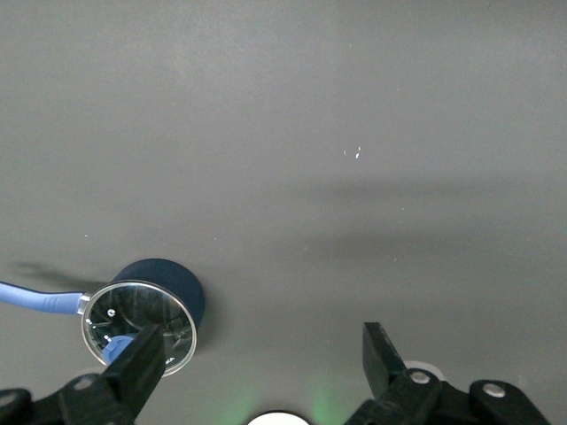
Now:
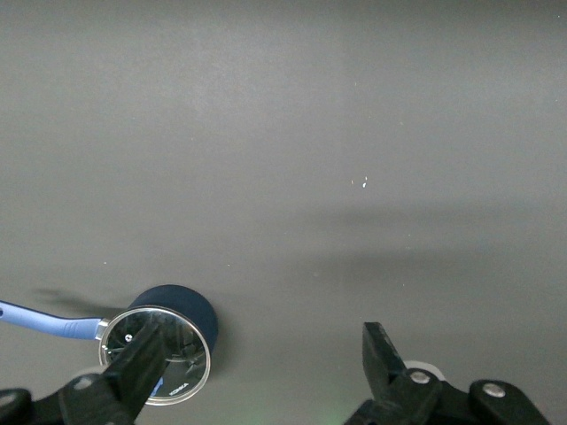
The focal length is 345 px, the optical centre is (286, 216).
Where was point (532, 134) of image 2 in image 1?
[535, 102]
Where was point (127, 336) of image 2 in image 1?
[109, 311]
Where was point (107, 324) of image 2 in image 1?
[89, 298]
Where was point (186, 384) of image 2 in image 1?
[172, 358]
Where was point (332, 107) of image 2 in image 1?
[325, 71]
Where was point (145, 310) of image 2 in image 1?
[128, 284]
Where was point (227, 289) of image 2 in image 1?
[214, 263]
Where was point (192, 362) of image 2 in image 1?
[179, 336]
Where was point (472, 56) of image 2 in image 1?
[477, 15]
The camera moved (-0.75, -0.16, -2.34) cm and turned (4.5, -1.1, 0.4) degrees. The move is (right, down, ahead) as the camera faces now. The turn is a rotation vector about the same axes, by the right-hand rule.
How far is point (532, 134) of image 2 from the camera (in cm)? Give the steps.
Match in image 1: (535, 102)
Lens distortion: small
Corrected for the turn = (535, 102) rotated by (-4.5, 1.1, -0.4) degrees = (539, 128)
Parallax in x = 539 - 532 = 7 px, too small to triangulate
Estimated depth ≈ 50.5 cm
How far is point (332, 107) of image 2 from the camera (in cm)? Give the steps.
Match in image 1: (325, 71)
Lens distortion: small
Corrected for the turn = (325, 71) rotated by (-4.5, 1.1, -0.4) degrees = (330, 101)
Parallax in y = 101 - 107 = -6 px, too small to triangulate
Estimated depth ≈ 50.3 cm
